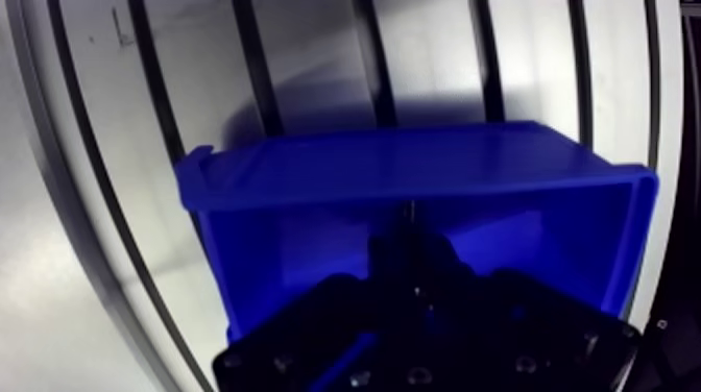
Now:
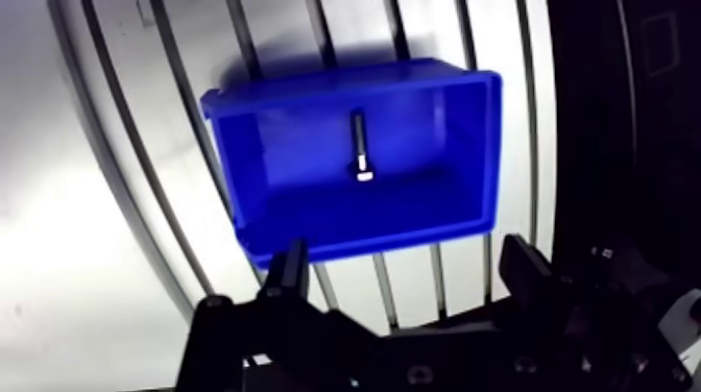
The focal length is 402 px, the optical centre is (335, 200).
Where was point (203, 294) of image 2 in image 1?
[199, 387]
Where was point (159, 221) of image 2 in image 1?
[143, 301]
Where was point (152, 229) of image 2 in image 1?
[136, 309]
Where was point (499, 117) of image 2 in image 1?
[639, 239]
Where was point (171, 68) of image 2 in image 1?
[155, 107]
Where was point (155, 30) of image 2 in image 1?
[135, 51]
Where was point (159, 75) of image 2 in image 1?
[140, 115]
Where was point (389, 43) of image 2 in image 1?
[477, 95]
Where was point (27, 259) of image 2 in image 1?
[0, 310]
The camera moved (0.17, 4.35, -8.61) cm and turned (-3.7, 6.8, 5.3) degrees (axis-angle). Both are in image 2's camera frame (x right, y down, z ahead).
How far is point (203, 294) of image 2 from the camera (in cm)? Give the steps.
In image 1: (199, 387)
Lens distortion: too large to triangulate
Depth by eye: about 33.4 cm
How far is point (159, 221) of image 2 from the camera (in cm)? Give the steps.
In image 1: (143, 301)
Lens distortion: too large to triangulate
Depth by eye: about 29.7 cm
